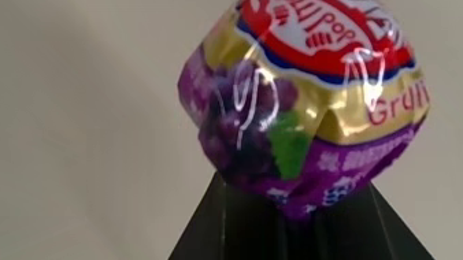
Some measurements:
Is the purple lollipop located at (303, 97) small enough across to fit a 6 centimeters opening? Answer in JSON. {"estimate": true}
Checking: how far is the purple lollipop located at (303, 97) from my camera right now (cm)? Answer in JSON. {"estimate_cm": 6.4}
